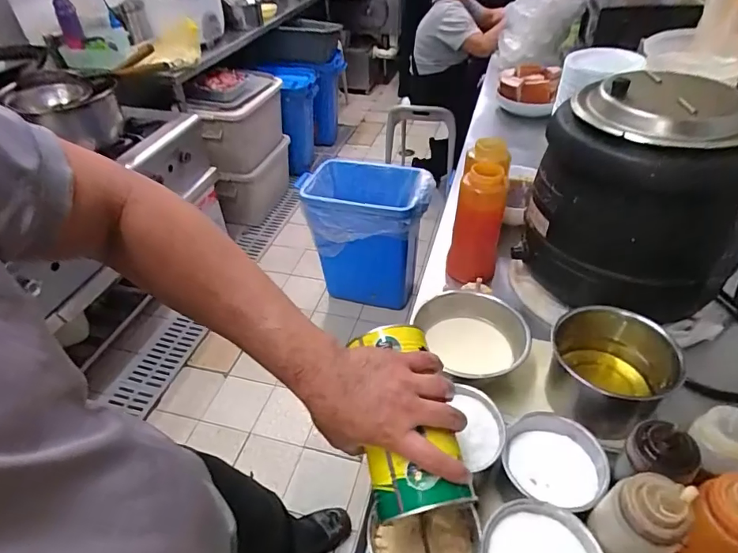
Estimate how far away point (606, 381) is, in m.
0.553
